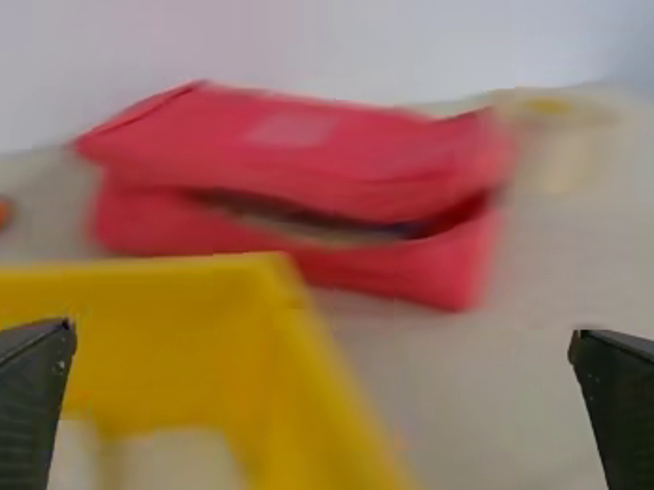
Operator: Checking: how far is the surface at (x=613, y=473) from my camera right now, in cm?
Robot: Approximately 9.1 cm
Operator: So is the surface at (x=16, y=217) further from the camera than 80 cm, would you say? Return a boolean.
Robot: False
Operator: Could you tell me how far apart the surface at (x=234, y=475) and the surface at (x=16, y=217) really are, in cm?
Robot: Approximately 29.0 cm
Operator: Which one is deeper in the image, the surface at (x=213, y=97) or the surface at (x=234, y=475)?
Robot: The surface at (x=213, y=97)
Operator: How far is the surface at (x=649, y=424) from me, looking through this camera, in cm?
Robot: Approximately 8.3 cm
